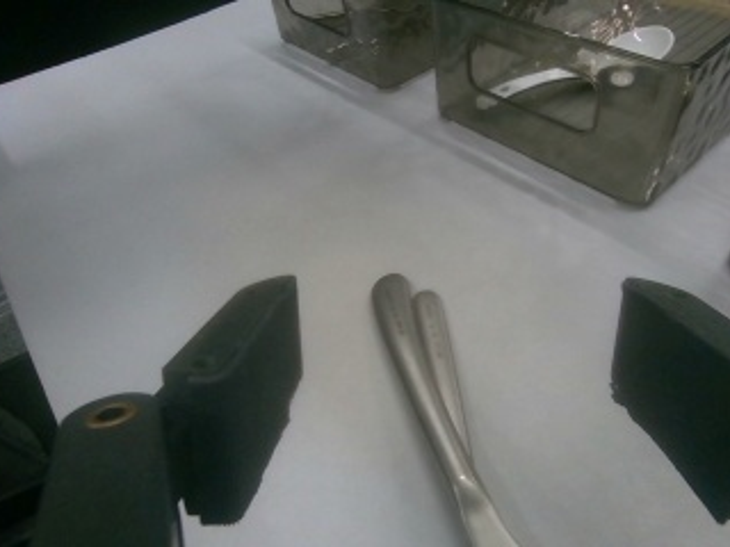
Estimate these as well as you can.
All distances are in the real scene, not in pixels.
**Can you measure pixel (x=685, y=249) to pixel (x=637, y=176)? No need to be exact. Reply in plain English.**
Roughly 41 millimeters in a straight line.

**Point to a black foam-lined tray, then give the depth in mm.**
I don't see a black foam-lined tray.

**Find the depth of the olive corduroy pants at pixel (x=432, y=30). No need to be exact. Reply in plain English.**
This photo doesn't show any olive corduroy pants.

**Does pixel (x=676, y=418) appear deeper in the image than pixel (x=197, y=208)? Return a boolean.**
false

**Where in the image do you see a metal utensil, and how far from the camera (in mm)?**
(x=432, y=365), 201 millimeters

